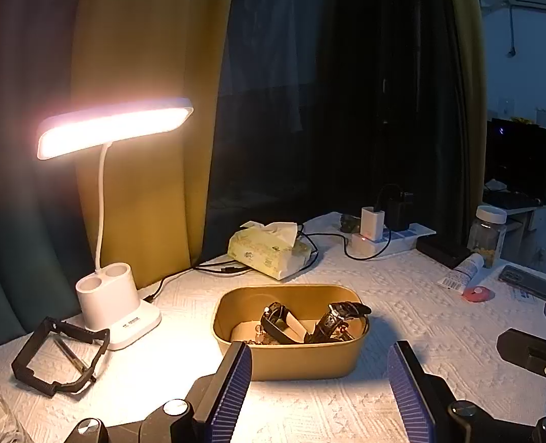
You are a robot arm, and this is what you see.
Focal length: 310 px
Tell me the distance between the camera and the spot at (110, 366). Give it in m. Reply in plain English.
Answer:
The depth is 0.312 m.
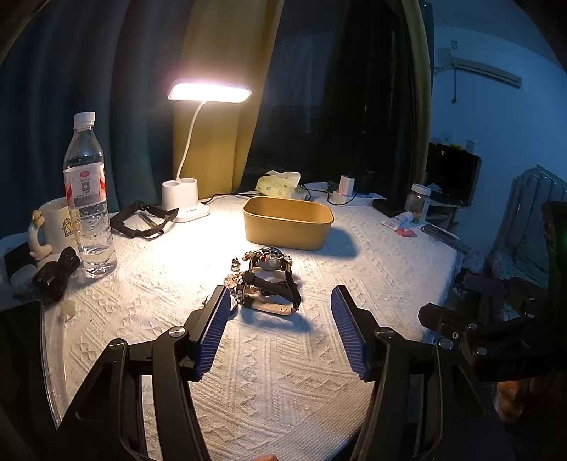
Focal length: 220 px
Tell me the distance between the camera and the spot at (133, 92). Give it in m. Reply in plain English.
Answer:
The depth is 0.325 m.
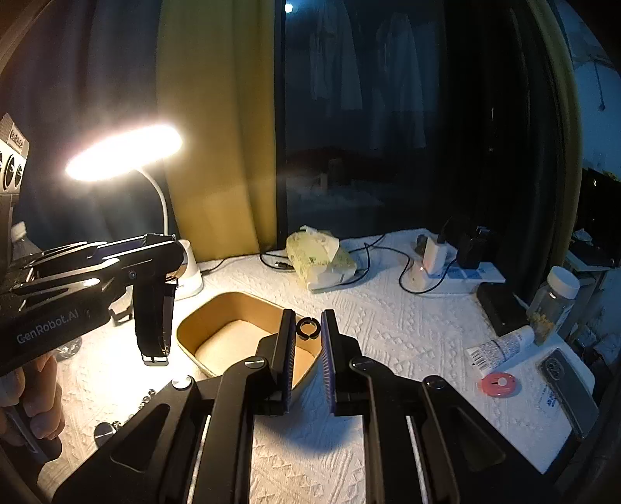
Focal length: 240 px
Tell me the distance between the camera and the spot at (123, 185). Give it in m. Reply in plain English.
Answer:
The depth is 0.349 m.
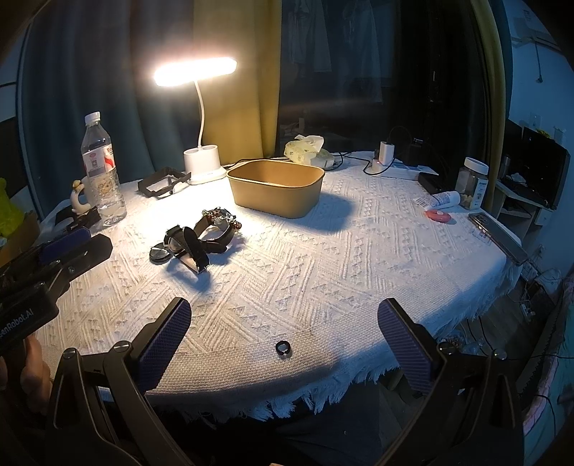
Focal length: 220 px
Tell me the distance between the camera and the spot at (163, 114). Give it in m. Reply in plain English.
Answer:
The depth is 0.456 m.
